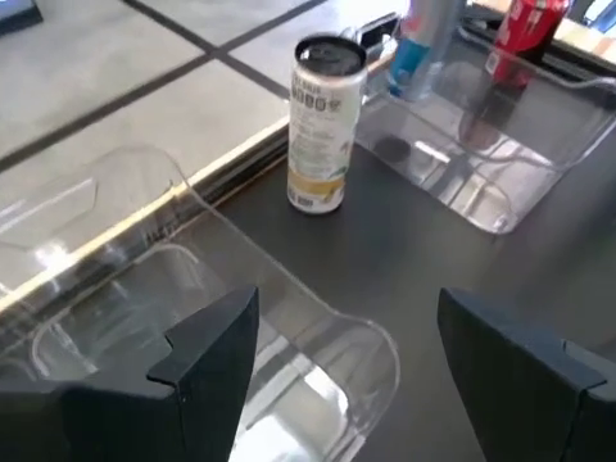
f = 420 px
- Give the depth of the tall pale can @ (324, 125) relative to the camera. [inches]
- Roughly 12.7 in from the viewpoint.
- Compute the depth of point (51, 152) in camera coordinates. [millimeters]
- It's about 1619 mm away.
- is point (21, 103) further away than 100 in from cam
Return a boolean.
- False
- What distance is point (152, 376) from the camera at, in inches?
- Somewhere near 2.4 in.
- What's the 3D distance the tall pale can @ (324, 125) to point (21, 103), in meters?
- ~1.974 m
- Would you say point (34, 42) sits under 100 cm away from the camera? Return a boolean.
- False
